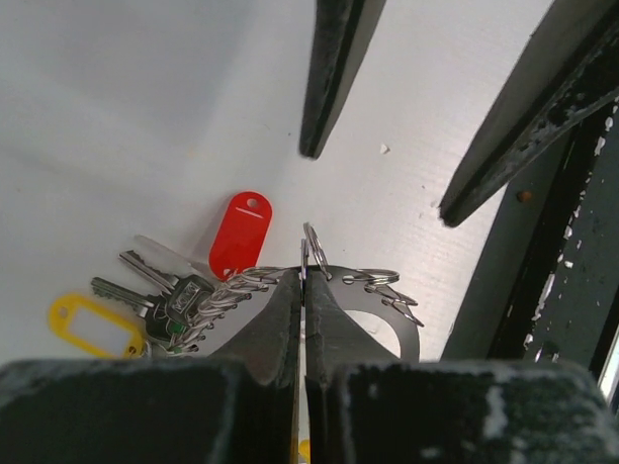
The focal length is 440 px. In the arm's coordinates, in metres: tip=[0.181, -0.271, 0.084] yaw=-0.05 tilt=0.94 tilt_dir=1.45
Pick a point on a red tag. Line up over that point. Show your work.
Red tag: pixel (233, 256)
Where the gripper would land: (292, 270)
Offset right in the image ≈ -0.030 m
Offset up in the image ≈ 0.007 m
Image right, in the arm's axes = (cos(yaw), sin(yaw)) = (cos(-0.05), sin(-0.05)) = (0.999, -0.050)
Image up, in the arm's axes = (-sin(yaw), cos(yaw)) = (0.050, 0.999)
Move = offset right × image right + offset up × image up = -0.030 × (0.999, -0.050) + 0.007 × (0.050, 0.999) = (-0.030, 0.008) m
Goal = tip + move = (0.181, -0.271) + (-0.030, 0.008) = (0.151, -0.263) m
Distance to move = √((-0.030)² + 0.008²) = 0.031 m
Lined up before the move (within 0.02 m)? 0.031 ≥ 0.02, so no
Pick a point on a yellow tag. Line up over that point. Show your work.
Yellow tag: pixel (87, 326)
Where the gripper would land: (292, 270)
Offset right in the image ≈ -0.102 m
Offset up in the image ≈ -0.027 m
Image right, in the arm's axes = (cos(yaw), sin(yaw)) = (cos(-0.05), sin(-0.05)) = (0.999, -0.050)
Image up, in the arm's axes = (-sin(yaw), cos(yaw)) = (0.050, 0.999)
Move = offset right × image right + offset up × image up = -0.102 × (0.999, -0.050) + (-0.027) × (0.050, 0.999) = (-0.103, -0.022) m
Goal = tip + move = (0.181, -0.271) + (-0.103, -0.022) = (0.078, -0.293) m
Distance to move = √((-0.103)² + (-0.022)²) = 0.105 m
Lined up before the move (within 0.02 m)? 0.105 ≥ 0.02, so no
